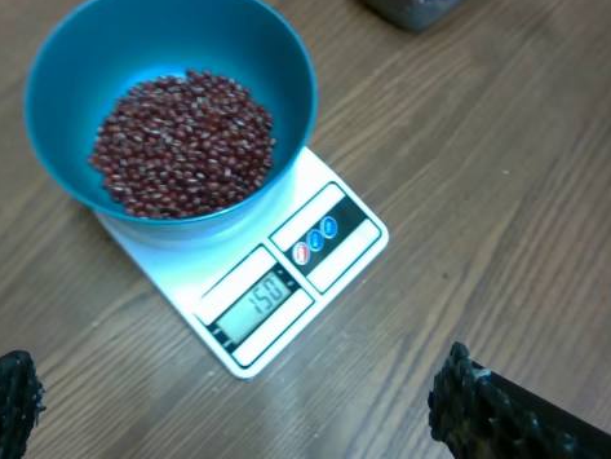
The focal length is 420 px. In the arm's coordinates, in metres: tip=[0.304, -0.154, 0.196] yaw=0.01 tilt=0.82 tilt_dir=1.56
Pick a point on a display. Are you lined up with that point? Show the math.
Display: pixel (266, 298)
Where the gripper would land if lowered straight down: (234, 382)
Error right in the picture ≈ 0.021 m
Error up in the picture ≈ 0.055 m
Picture right, in the arm's axes = (cos(yaw), sin(yaw)) = (cos(0.01), sin(0.01)) = (1.000, 0.010)
Picture up, in the arm's axes = (-sin(yaw), cos(yaw)) = (-0.010, 1.000)
Move = error right × picture right + error up × picture up = 0.021 × (1.000, 0.010) + 0.055 × (-0.010, 1.000) = (0.020, 0.055) m
Goal = tip + move = (0.304, -0.154) + (0.020, 0.055) = (0.324, -0.099) m
Length of the move = √(0.020² + 0.055²) = 0.059 m
Lined up (within 0.02 m)? 0.059 ≥ 0.02, so no
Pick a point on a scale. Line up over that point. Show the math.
Scale: pixel (348, 233)
Where the gripper would land if lowered straight down: (234, 382)
Error right in the picture ≈ 0.081 m
Error up in the picture ≈ 0.102 m
Picture right, in the arm's axes = (cos(yaw), sin(yaw)) = (cos(0.01), sin(0.01)) = (1.000, 0.010)
Picture up, in the arm's axes = (-sin(yaw), cos(yaw)) = (-0.010, 1.000)
Move = error right × picture right + error up × picture up = 0.081 × (1.000, 0.010) + 0.102 × (-0.010, 1.000) = (0.080, 0.103) m
Goal = tip + move = (0.304, -0.154) + (0.080, 0.103) = (0.384, -0.051) m
Length of the move = √(0.080² + 0.103²) = 0.130 m
Lined up before moving (within 0.02 m)? 0.130 ≥ 0.02, so no
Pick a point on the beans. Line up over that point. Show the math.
Beans: pixel (185, 141)
Where the gripper would land if lowered straight down: (234, 382)
Error right in the picture ≈ -0.036 m
Error up in the picture ≈ 0.148 m
Picture right, in the arm's axes = (cos(yaw), sin(yaw)) = (cos(0.01), sin(0.01)) = (1.000, 0.010)
Picture up, in the arm's axes = (-sin(yaw), cos(yaw)) = (-0.010, 1.000)
Move = error right × picture right + error up × picture up = -0.036 × (1.000, 0.010) + 0.148 × (-0.010, 1.000) = (-0.037, 0.148) m
Goal = tip + move = (0.304, -0.154) + (-0.037, 0.148) = (0.267, -0.006) m
Length of the move = √((-0.037)² + 0.148²) = 0.153 m
Lined up before moving (within 0.02 m)? 0.153 ≥ 0.02, so no
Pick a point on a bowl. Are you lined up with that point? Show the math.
Bowl: pixel (88, 71)
Where the gripper would land if lowered straight down: (234, 382)
Error right in the picture ≈ -0.102 m
Error up in the picture ≈ 0.194 m
Picture right, in the arm's axes = (cos(yaw), sin(yaw)) = (cos(0.01), sin(0.01)) = (1.000, 0.010)
Picture up, in the arm's axes = (-sin(yaw), cos(yaw)) = (-0.010, 1.000)
Move = error right × picture right + error up × picture up = -0.102 × (1.000, 0.010) + 0.194 × (-0.010, 1.000) = (-0.104, 0.193) m
Goal = tip + move = (0.304, -0.154) + (-0.104, 0.193) = (0.200, 0.039) m
Length of the move = √((-0.104)² + 0.193²) = 0.219 m
Lined up (within 0.02 m)? 0.219 ≥ 0.02, so no
